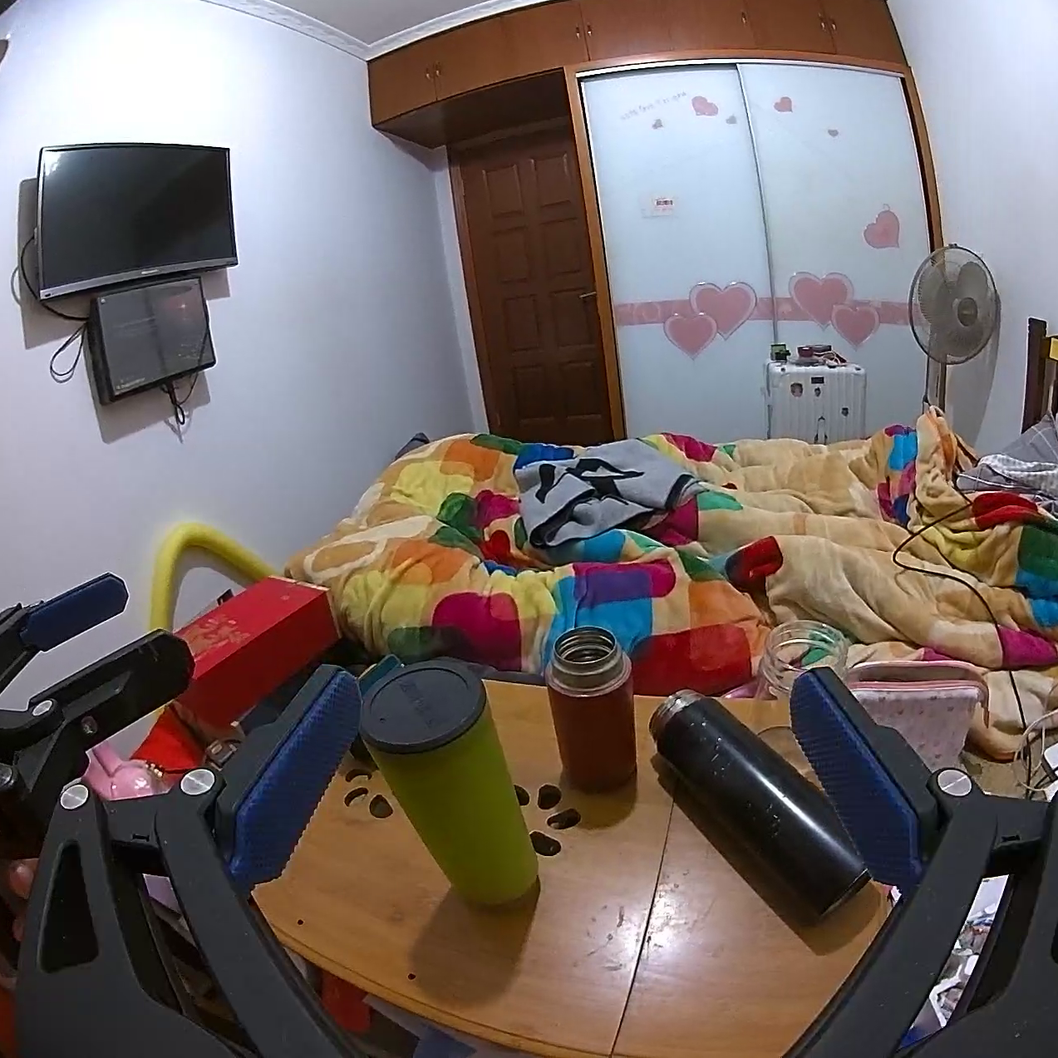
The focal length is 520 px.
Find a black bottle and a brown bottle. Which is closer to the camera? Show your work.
Black bottle: pixel (758, 799), depth ≈ 28.1 cm
Brown bottle: pixel (591, 730), depth ≈ 34.2 cm
Compare the depths: 28.1 < 34.2
Closer to the camera: black bottle
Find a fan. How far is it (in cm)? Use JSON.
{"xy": [953, 307], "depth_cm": 126.2}
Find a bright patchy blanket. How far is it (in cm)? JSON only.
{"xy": [666, 577], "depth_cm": 71.0}
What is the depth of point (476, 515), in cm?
114.2
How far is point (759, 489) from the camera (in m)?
1.07
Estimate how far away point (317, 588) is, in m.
0.74
